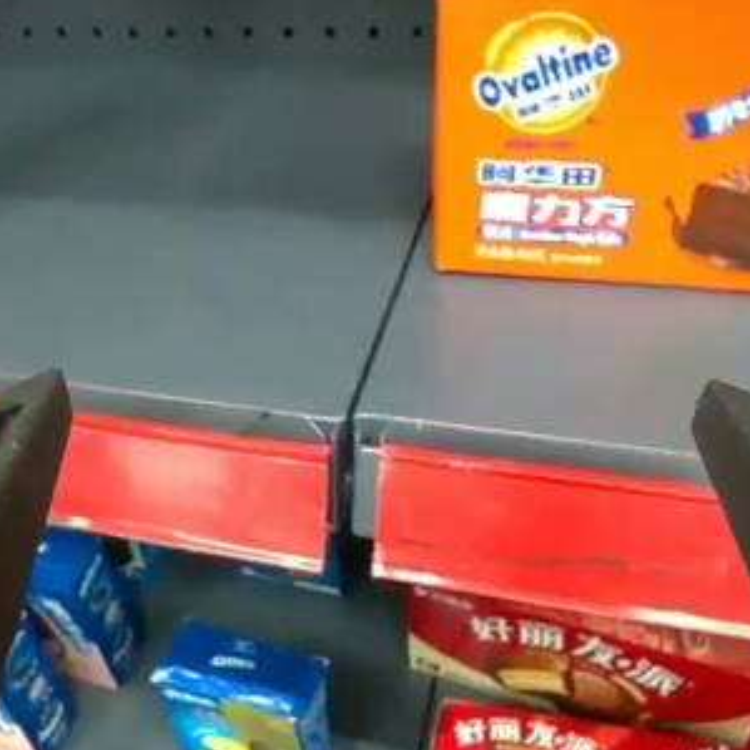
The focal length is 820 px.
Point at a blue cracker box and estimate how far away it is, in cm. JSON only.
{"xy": [242, 686], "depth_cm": 50.2}
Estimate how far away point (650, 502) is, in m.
0.223
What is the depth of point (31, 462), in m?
0.105
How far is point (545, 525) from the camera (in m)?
0.233
